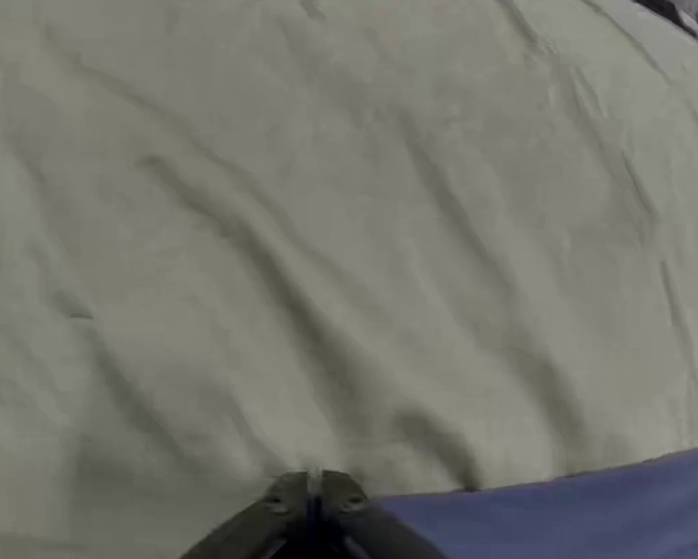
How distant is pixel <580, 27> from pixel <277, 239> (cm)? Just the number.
41.3

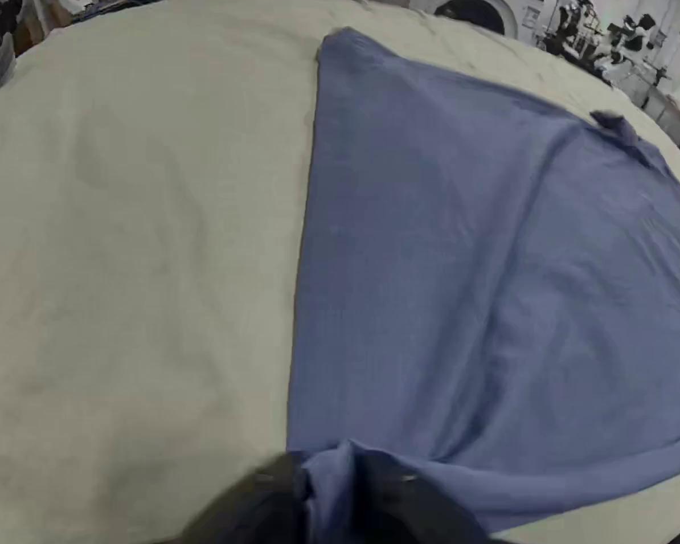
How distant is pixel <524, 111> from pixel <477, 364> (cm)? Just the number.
32.3

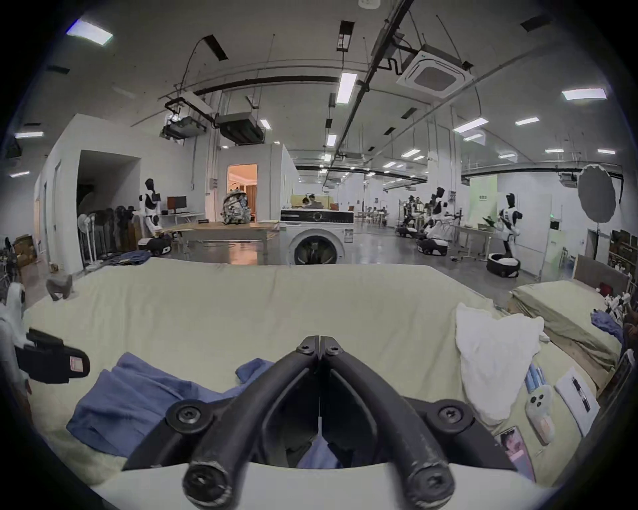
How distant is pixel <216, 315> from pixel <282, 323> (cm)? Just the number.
19.7

